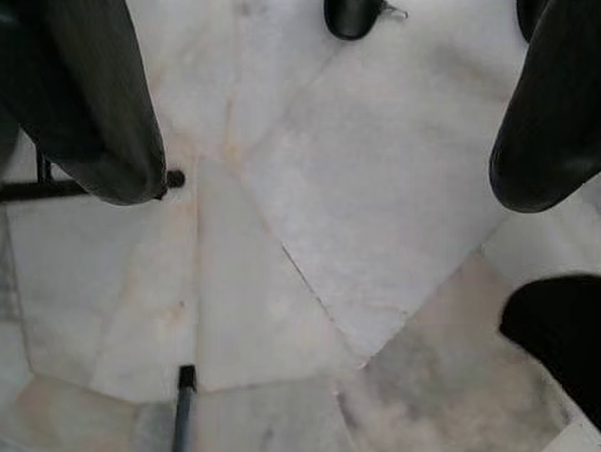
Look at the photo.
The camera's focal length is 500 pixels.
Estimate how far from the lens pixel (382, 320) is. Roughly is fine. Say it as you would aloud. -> Six hundred ninety-three millimetres.
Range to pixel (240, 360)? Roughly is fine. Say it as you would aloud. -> Seven hundred three millimetres.
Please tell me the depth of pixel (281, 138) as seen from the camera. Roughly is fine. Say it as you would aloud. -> Six hundred forty-eight millimetres.
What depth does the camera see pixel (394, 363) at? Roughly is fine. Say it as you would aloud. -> Seven hundred five millimetres.
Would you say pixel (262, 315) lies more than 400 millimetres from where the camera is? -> Yes.
